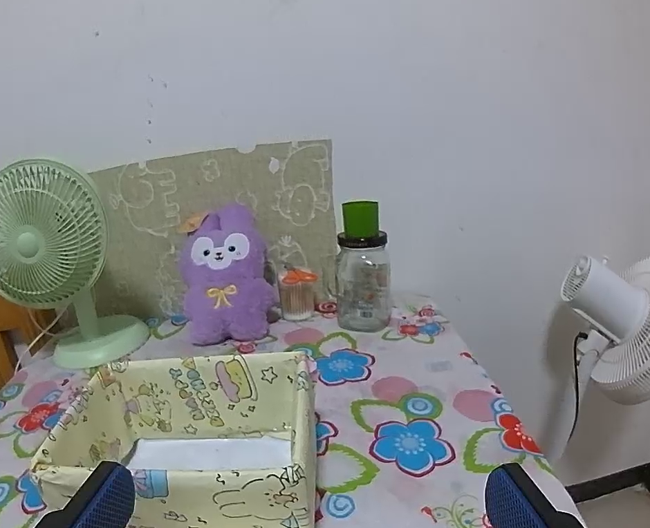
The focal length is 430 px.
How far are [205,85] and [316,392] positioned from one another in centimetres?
51.5

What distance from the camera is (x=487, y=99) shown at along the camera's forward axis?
681 millimetres

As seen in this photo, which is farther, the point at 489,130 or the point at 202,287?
the point at 489,130

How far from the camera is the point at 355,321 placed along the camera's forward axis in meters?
0.62

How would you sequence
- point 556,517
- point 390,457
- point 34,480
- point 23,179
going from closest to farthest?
point 556,517 → point 34,480 → point 390,457 → point 23,179

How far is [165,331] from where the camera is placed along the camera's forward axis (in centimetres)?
66.6

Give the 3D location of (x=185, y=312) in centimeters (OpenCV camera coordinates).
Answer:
(-20.9, 6.8, 61.4)

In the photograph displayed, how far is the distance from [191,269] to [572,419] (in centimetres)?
76.0

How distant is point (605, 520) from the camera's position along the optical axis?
915 mm

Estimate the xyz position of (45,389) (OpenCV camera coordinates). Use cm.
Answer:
(-40.3, 16.3, 49.7)

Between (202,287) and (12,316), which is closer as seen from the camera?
(202,287)

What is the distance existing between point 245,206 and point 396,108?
30.1cm

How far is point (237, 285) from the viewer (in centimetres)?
60.9

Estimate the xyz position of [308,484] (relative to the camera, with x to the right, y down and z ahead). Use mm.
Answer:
(-10, 137, 241)

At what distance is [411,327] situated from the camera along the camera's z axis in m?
0.63

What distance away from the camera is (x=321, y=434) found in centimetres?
39.3

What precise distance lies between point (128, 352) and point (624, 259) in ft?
3.24

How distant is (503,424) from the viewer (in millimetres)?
386

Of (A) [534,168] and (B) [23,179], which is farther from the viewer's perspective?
(A) [534,168]

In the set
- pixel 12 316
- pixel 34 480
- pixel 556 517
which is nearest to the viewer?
pixel 556 517

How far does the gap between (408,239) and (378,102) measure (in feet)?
0.80

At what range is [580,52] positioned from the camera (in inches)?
25.93

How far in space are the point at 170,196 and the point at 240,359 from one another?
17.04 inches
